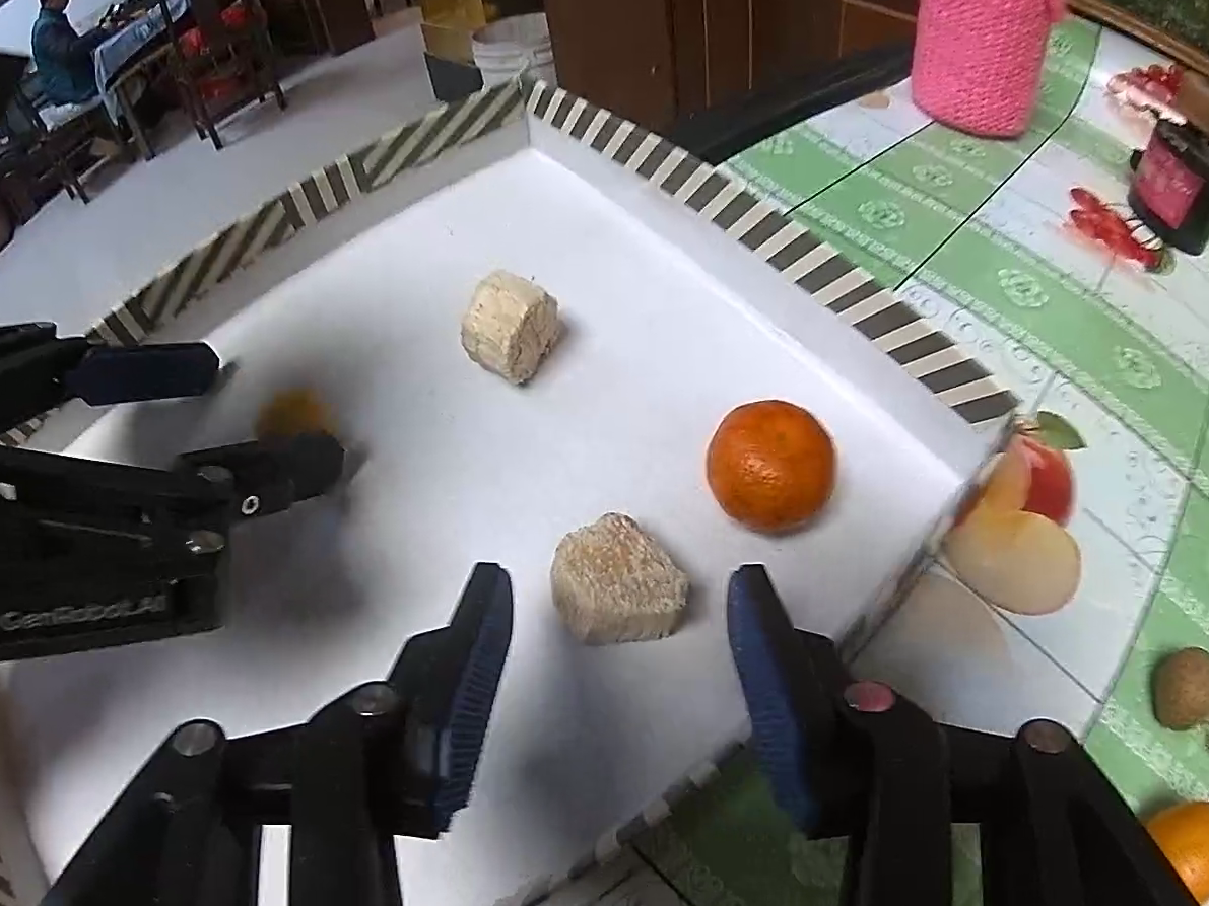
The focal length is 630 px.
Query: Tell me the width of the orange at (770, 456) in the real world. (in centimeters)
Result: Looks like 3.1 centimeters.
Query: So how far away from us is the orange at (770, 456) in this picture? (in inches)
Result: Looks like 5.6 inches.
